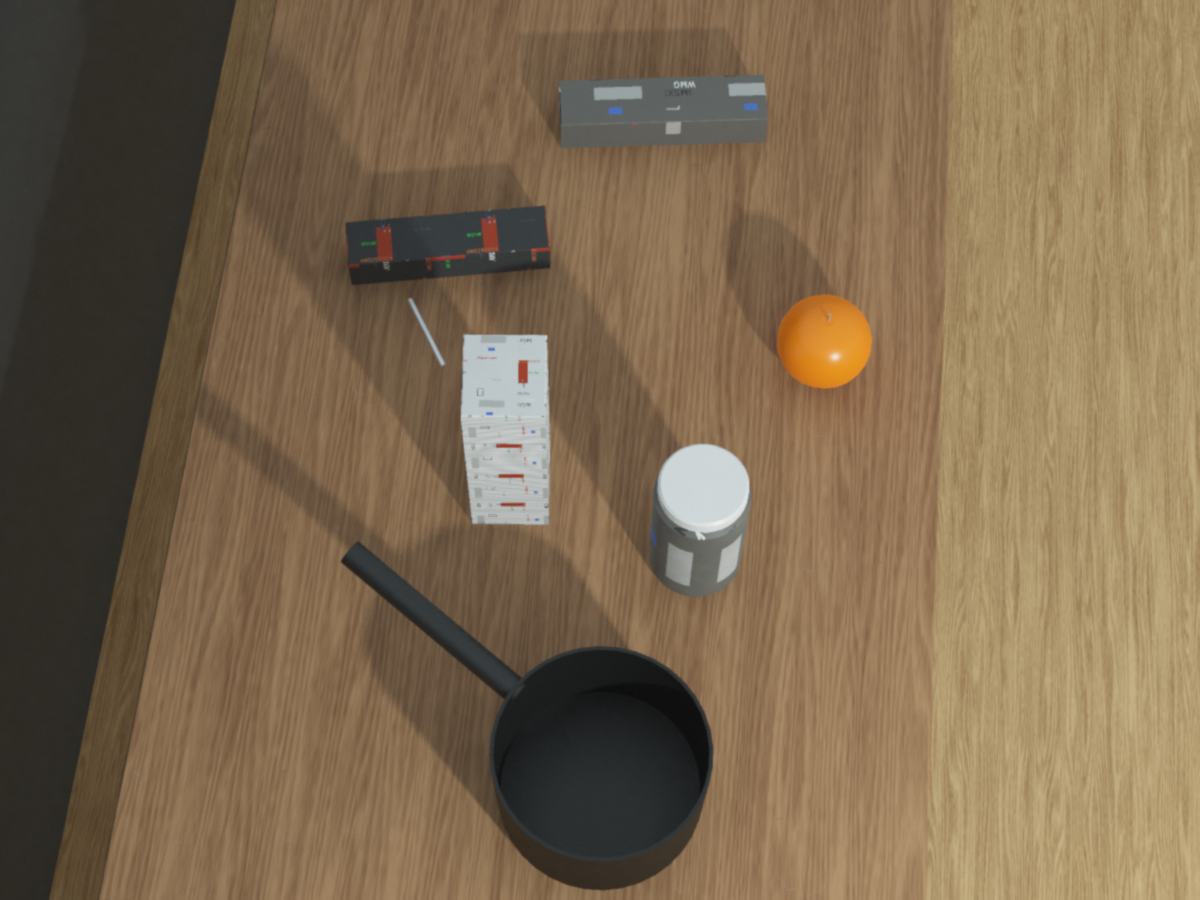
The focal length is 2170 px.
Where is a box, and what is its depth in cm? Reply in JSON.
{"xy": [662, 111], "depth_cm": 196.8}
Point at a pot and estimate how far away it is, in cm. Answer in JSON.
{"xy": [580, 748], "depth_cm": 174.3}
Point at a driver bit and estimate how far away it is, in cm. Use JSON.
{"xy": [426, 333], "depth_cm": 190.4}
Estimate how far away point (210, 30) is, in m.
2.774
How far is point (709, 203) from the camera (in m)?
1.971
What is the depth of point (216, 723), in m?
1.753
